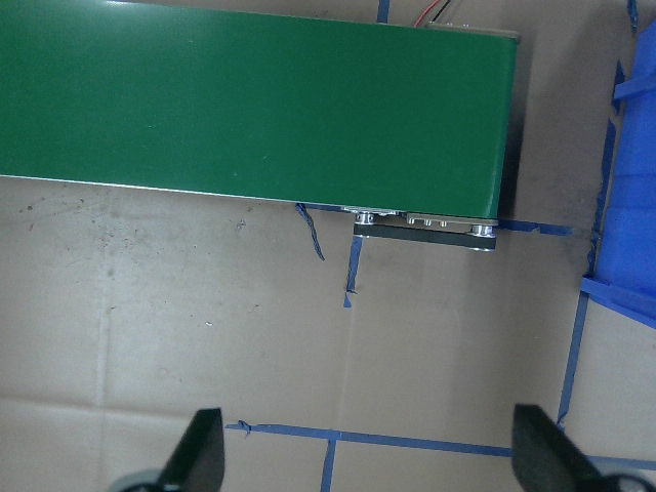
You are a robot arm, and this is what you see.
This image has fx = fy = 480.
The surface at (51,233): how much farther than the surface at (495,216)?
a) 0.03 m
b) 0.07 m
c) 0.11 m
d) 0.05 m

b

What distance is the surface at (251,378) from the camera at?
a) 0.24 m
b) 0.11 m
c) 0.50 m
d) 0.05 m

c

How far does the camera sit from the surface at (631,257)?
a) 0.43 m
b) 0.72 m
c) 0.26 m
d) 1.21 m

a

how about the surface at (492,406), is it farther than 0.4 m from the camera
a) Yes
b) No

a

